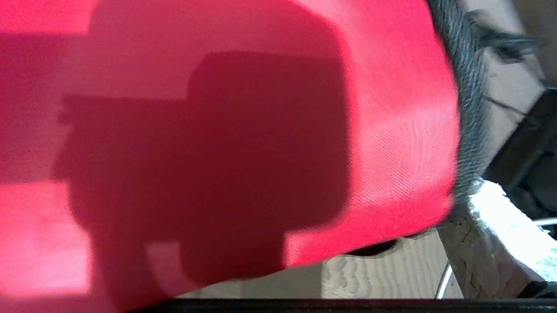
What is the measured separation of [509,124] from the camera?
365 mm

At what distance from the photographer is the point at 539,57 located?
0.33m

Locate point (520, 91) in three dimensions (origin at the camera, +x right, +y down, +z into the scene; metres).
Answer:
(0.310, -0.087, 0.356)

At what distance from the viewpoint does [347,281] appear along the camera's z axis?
0.33 m

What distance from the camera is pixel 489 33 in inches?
12.20

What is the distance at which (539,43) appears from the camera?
31.8 centimetres

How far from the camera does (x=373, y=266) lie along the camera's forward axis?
33.7 cm

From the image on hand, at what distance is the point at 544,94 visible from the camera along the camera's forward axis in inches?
14.17

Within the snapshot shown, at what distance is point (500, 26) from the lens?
0.31 m

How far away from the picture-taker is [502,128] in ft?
1.20
